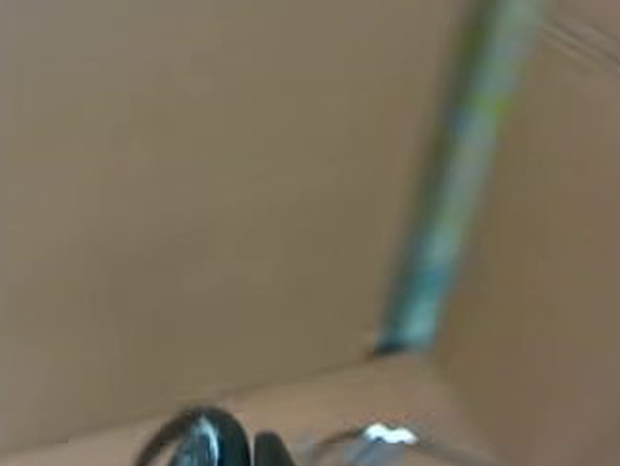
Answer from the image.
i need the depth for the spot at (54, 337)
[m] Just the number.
0.563
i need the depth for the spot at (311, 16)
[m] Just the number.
0.463
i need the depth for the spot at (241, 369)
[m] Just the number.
0.705
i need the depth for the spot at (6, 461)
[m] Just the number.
0.635
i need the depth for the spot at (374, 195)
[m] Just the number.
0.613
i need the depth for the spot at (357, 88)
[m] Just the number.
0.524
